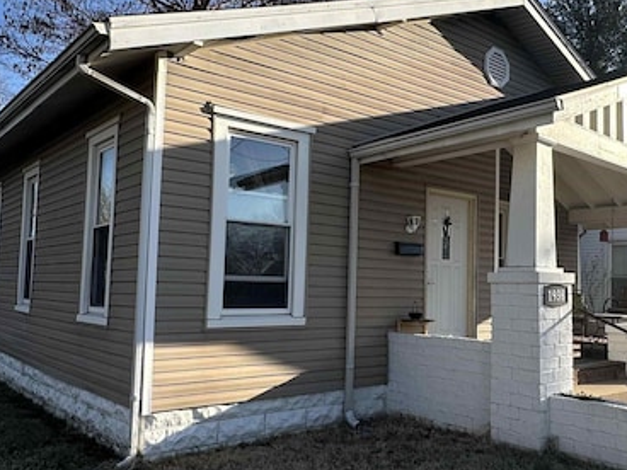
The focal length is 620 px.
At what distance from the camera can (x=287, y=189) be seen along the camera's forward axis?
6.29 metres

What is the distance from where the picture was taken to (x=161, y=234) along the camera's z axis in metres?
5.43

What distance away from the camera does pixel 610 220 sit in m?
9.50

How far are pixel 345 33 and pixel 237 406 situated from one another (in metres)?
4.10

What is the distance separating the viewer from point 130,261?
5686 mm

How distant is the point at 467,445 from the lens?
5366mm

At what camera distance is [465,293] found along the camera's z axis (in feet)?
25.9

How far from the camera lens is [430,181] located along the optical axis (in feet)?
24.1

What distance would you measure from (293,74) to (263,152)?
2.96ft

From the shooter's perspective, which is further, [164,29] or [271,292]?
[271,292]

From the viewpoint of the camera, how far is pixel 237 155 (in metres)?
6.00

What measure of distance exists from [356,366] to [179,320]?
207cm

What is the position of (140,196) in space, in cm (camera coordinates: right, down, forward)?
(-149, -34, 558)

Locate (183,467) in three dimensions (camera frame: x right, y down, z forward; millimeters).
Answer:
(-1024, 1852, 5081)

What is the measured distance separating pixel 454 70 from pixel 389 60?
1151 mm

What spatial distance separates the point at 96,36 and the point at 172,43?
597 millimetres

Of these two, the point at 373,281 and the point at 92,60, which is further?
the point at 373,281

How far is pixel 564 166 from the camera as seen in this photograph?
869cm

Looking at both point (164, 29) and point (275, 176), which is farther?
point (275, 176)

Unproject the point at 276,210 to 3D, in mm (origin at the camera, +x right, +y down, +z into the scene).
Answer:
(-352, -246, 6218)

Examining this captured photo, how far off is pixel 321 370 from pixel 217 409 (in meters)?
1.17
